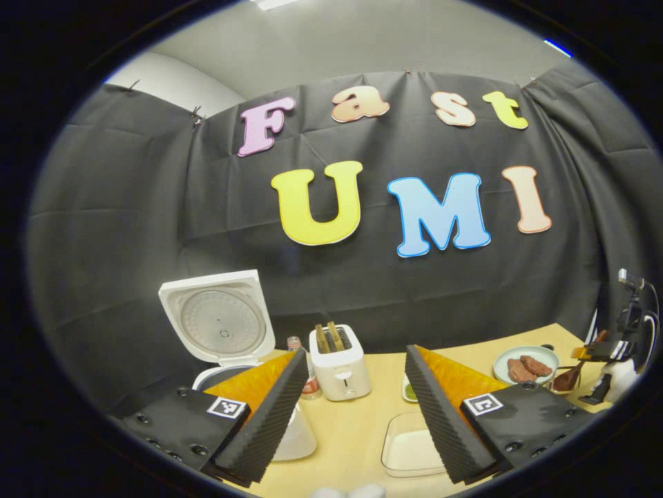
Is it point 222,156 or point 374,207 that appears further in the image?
point 222,156

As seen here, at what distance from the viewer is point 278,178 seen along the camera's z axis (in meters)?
0.837

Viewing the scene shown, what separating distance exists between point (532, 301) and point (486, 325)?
0.836 ft

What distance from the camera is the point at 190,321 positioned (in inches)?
16.92

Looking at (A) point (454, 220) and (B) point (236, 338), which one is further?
(A) point (454, 220)

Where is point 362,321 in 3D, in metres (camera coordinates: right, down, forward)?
(0.114, 0.318, 0.799)

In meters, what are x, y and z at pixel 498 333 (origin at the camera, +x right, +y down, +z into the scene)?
(0.688, 0.402, 0.659)

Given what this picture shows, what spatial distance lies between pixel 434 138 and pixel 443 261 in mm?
554

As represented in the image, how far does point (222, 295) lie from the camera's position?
0.449m

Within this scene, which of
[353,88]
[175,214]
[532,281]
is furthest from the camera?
[175,214]

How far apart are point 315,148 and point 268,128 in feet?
0.973

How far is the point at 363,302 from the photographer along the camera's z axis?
2.606ft

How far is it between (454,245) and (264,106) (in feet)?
3.733

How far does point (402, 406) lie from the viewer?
410 millimetres

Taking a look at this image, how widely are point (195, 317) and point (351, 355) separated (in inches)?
15.72

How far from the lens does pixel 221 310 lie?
0.457m

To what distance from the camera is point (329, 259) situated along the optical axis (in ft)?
2.670

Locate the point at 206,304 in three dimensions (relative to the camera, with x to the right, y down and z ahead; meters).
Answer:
(-0.293, 0.143, 0.440)

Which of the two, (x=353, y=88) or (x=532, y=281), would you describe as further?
(x=353, y=88)

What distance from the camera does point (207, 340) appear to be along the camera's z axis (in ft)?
1.502

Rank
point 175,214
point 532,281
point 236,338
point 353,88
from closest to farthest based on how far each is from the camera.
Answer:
point 236,338 → point 532,281 → point 353,88 → point 175,214

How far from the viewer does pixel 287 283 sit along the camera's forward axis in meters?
0.851

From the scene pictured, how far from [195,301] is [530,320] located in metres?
1.210
